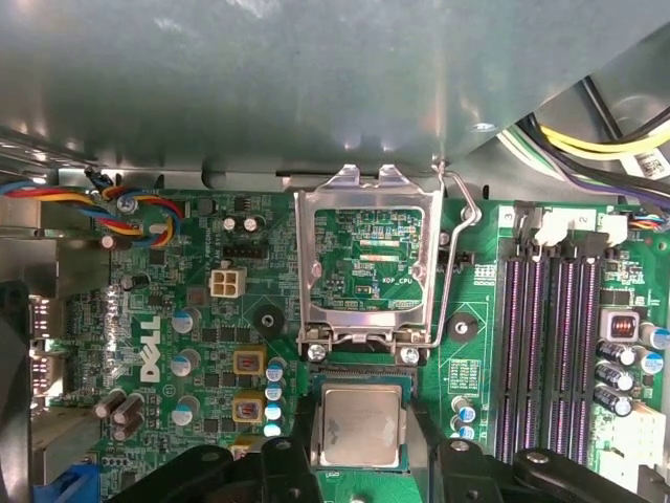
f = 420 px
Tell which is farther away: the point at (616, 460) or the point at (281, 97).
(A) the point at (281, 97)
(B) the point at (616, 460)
(B)
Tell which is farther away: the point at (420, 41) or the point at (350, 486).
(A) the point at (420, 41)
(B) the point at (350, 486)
(B)
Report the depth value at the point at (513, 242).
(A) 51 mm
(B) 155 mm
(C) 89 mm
(B)
